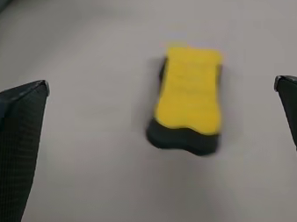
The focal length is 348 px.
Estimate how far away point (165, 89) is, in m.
0.197
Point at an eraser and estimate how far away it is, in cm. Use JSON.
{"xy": [189, 96], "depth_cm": 19.4}
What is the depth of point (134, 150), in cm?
17.9
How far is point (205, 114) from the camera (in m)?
0.185
